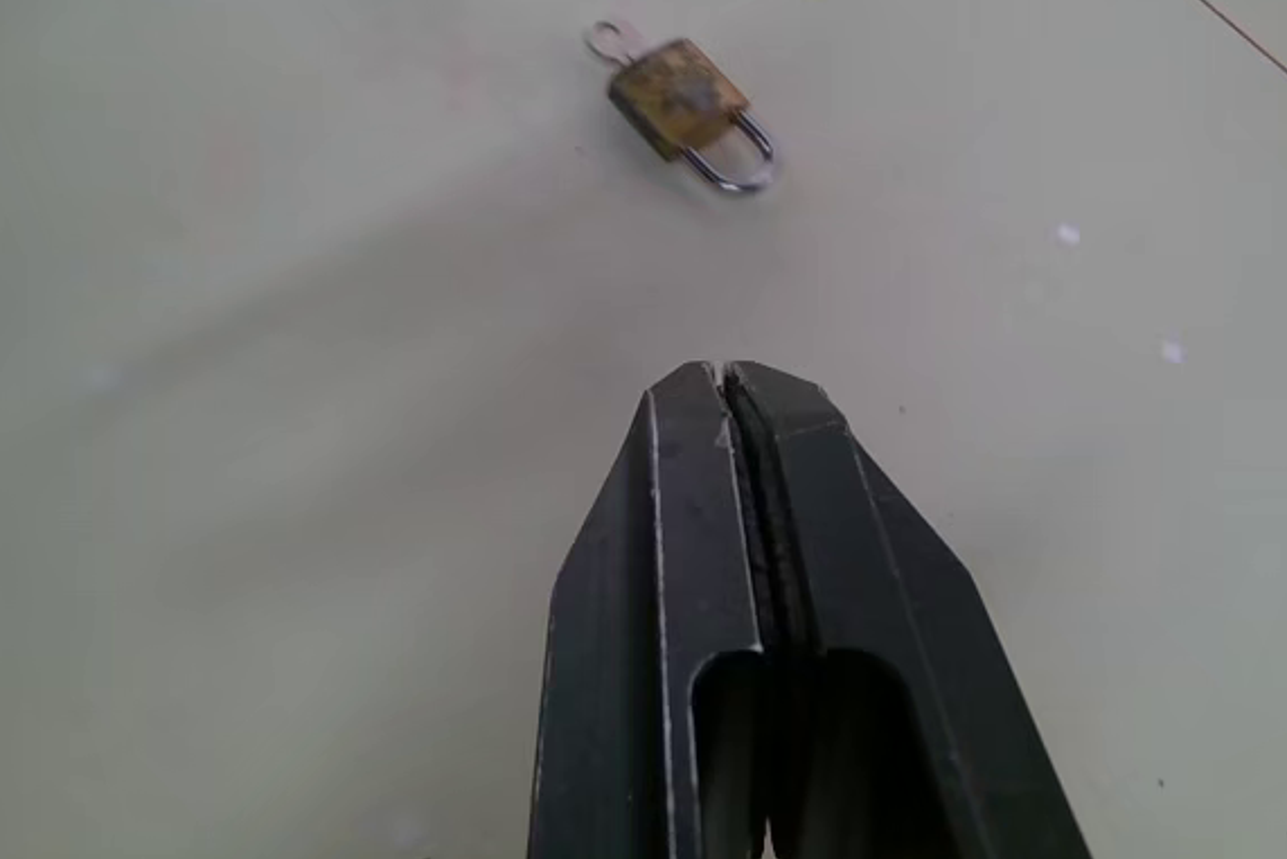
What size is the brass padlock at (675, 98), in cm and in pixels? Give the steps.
Real size ~ 5.6 cm
Edges: (600, 23), (765, 188)
Size in pixels = sqrt((765 - 600)**2 + (188 - 23)**2) = 233 px
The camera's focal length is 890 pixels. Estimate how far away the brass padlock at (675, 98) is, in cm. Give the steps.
Distance from the camera = focal length * real size / size in pixels = 890 * 5.6 / 233 = 21.4 cm
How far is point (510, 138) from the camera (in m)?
0.189
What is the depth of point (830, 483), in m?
0.071
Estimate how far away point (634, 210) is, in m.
0.187
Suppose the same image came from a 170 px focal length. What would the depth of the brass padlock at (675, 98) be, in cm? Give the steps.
Distance from the camera = focal length * real size / size in pixels = 170 * 5.6 / 233 = 4.1 cm
